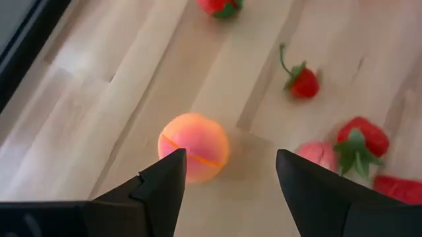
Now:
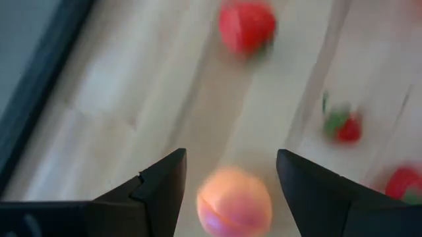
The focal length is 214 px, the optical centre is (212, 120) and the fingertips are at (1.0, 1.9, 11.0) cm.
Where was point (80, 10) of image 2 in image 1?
out of view
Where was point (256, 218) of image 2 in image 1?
[212, 154]
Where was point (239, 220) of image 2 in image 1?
[197, 152]
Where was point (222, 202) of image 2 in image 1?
[180, 136]
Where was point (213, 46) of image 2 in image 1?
[191, 8]
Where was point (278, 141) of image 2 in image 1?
[243, 97]
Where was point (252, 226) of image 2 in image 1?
[209, 159]
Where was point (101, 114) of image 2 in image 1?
[79, 72]
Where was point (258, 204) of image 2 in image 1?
[216, 142]
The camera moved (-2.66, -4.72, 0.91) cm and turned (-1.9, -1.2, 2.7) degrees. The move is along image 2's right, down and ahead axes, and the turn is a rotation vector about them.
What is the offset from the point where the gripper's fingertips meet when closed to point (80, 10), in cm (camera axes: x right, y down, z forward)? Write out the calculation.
Same point in image 1: out of view, so can't triangulate
Depth ≈ 24.2 cm
Right of the camera ≈ -15.2 cm
Down from the camera ≈ -12.6 cm
Offset = (right, down, depth) - fingertips = (-15.2, -12.6, 24.2) - (1.0, 1.9, 11.0) = (-16.2, -14.5, 13.2) cm
Would the fingertips close on that exact spot? no
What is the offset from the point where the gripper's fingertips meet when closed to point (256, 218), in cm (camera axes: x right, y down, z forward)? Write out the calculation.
Same point in image 1: (212, 154)
Lens distortion: small
With the camera's turn undone = (212, 154) rotated by (1.9, 1.2, -2.7) degrees = (218, 147)
Shift in y = 147 - 218 = -71 px
Pixels from centre = 147 - 120 = 27 px
Depth = (focal length · move down - pixels from centre · move ahead) / shift = (214 · (-4.72) - 27 · 0.91) / (-71) = (-1010.08 - 24.57) / (-71) = -1034.65 / (-71) = 14.6 cm
Right of the camera = (x - centre x) · depth / focal length = (256 - 212) · 14.6 / 214 = 3.0 cm
Down from the camera = (y - centre y) · depth / focal length = (218 - 120) · 14.6 / 214 = 6.7 cm
Offset = (right, down, depth) - fingertips = (3.0, 6.7, 14.6) - (1.0, 1.9, 11.0) = (2.0, 4.8, 3.6) cm
Would the fingertips close on that exact spot? no
